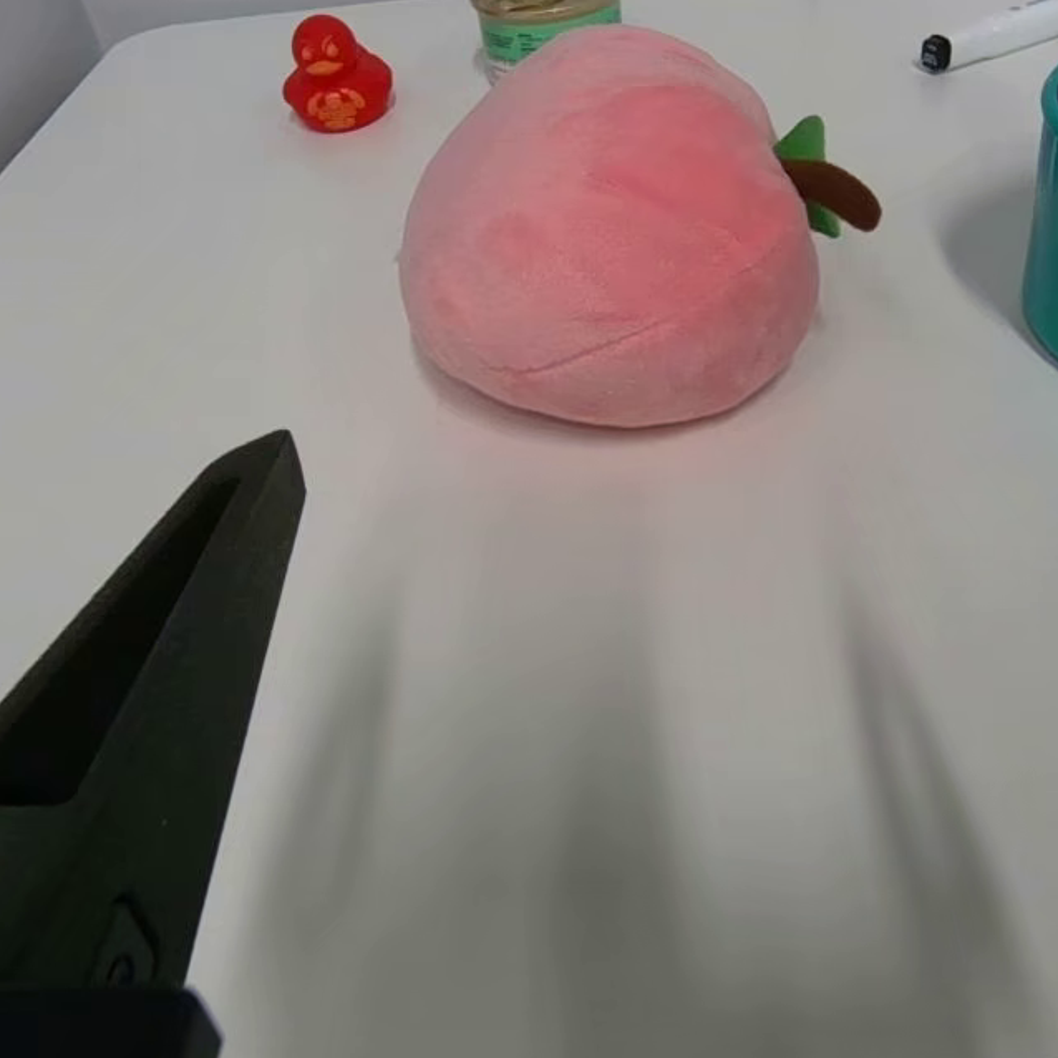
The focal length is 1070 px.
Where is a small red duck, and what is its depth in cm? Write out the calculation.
Pixel: (337, 88)
Edge pixels: (298, 114), (362, 46)
Span in pixels = √((362 - 298)² + (114 - 46)²) = 93 px
True span ≈ 3.9 cm
Depth = focal length · true span / span in pixels = 1070 · 3.9 / 93 = 44.9 cm
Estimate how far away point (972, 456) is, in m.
0.26
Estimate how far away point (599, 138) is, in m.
0.23
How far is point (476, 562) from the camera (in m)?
0.25
